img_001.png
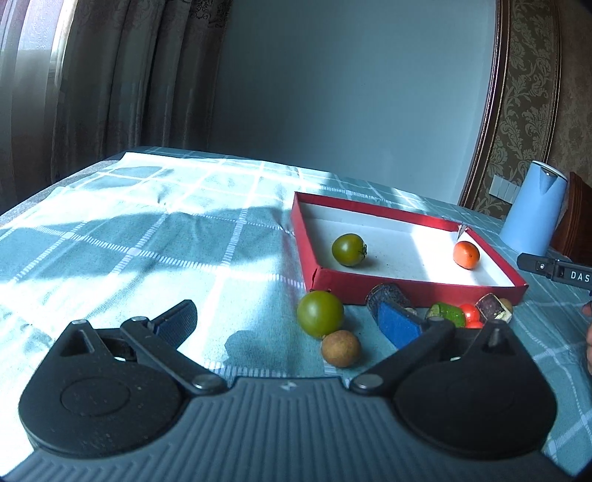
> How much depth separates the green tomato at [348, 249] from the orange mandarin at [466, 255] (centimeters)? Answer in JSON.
{"result_cm": 5.6}
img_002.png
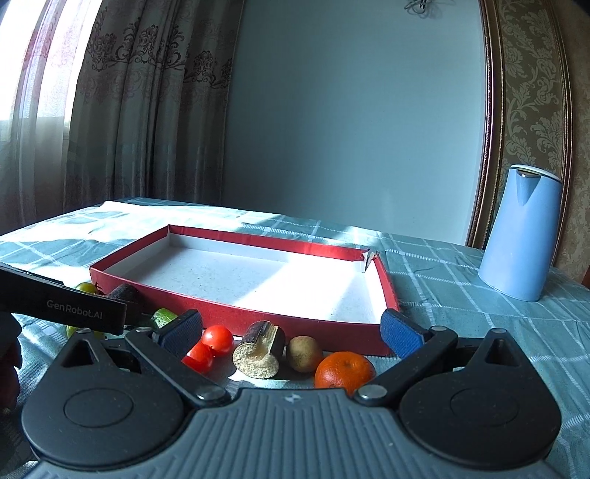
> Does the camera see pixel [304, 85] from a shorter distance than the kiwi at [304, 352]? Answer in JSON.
{"result": false}
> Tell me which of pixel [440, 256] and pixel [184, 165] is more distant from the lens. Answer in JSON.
{"result": "pixel [184, 165]"}
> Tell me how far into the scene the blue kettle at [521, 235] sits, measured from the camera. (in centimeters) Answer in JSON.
{"result_cm": 34.8}
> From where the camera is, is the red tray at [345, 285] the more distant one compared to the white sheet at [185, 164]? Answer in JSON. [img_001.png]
{"result": false}
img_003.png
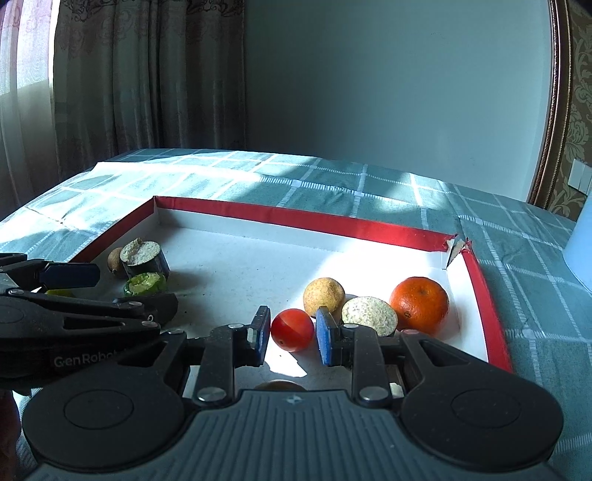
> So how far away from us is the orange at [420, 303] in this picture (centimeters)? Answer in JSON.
{"result_cm": 15.9}
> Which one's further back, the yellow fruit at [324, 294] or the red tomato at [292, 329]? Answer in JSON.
{"result": "yellow fruit"}
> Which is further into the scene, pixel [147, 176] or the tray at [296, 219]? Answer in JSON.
{"result": "pixel [147, 176]"}
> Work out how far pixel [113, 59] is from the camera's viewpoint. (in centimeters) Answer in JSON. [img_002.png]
{"result_cm": 69.7}
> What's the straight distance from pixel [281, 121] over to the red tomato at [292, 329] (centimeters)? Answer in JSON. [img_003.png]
{"result_cm": 113.3}
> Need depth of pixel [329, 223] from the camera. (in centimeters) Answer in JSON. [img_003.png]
{"result_cm": 24.5}
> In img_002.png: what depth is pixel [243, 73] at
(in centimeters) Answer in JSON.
{"result_cm": 122.0}
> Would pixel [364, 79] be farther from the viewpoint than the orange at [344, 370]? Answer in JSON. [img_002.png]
{"result": true}
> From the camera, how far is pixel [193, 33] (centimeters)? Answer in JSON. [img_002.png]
{"result_cm": 97.5}
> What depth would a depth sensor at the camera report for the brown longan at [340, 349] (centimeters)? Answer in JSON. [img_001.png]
{"result_cm": 16.3}
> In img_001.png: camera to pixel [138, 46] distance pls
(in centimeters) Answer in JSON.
{"result_cm": 59.5}
